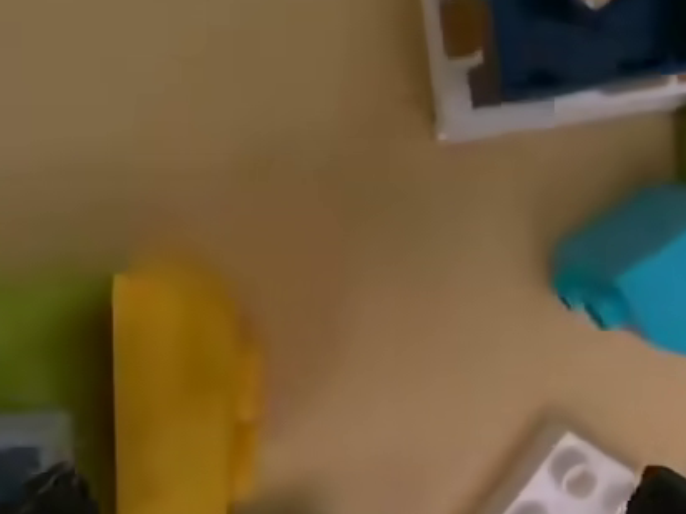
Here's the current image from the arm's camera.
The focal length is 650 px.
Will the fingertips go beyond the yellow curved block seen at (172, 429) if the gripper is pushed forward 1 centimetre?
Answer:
No
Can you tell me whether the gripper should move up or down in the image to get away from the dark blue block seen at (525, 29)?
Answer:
Down
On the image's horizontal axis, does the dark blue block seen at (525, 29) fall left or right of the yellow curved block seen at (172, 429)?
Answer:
Right
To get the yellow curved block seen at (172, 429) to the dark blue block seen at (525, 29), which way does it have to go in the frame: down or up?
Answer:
Up
